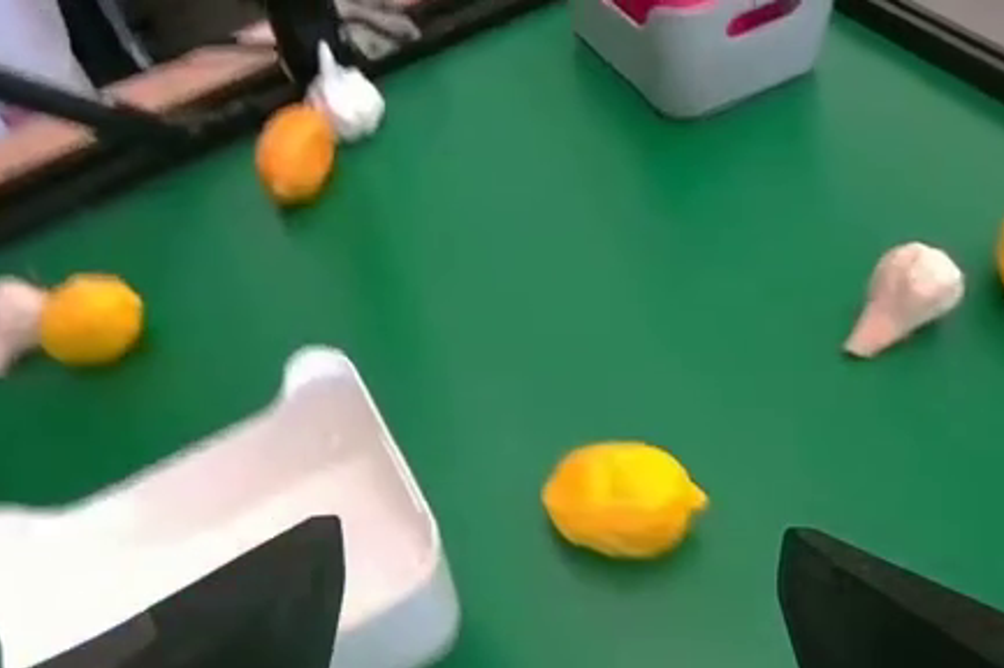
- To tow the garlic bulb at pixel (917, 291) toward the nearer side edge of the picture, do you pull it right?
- yes
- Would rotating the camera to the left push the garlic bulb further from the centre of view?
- yes
